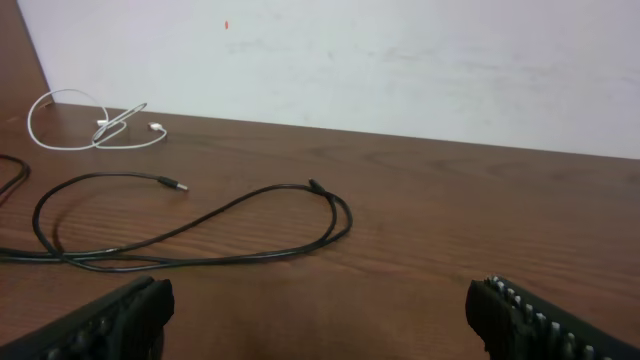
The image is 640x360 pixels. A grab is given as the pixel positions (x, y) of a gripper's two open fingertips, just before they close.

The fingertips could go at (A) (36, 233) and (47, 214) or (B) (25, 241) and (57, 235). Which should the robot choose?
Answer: B

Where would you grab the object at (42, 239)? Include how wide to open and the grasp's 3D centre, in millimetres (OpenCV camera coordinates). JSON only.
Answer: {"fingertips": [[22, 228], [61, 218]], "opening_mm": 32, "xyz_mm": [-292, 45, 334]}

